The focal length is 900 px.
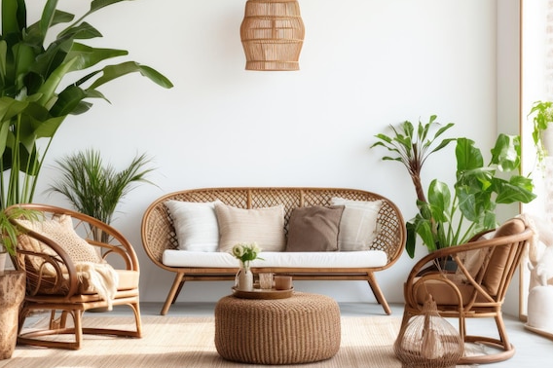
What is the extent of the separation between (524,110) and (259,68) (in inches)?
79.9

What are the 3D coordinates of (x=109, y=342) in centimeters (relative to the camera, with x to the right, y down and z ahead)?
(-101, 96, 545)

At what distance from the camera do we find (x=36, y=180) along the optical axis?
21.9 ft

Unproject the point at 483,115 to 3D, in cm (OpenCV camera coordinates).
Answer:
(168, -56, 736)

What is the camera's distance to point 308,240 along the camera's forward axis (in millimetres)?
6756

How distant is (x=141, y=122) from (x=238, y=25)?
1110 millimetres

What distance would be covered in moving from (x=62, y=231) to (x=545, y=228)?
3.14 meters

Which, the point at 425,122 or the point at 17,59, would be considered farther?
the point at 425,122

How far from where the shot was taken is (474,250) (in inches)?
198

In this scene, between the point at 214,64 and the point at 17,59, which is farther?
the point at 214,64

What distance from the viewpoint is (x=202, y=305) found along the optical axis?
7.17m

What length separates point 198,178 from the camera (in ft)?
24.1

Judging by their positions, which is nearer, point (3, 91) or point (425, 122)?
point (3, 91)

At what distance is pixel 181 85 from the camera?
7.34m

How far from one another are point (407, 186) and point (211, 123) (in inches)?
66.1

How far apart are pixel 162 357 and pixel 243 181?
8.62 feet

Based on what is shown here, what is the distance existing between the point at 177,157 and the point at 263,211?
89 cm

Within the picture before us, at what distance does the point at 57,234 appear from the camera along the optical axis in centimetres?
552

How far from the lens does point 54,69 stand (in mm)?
6416

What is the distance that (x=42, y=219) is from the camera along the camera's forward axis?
18.7 feet

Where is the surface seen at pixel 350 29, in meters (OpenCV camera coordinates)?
(0.61, -1.26, 7.38)
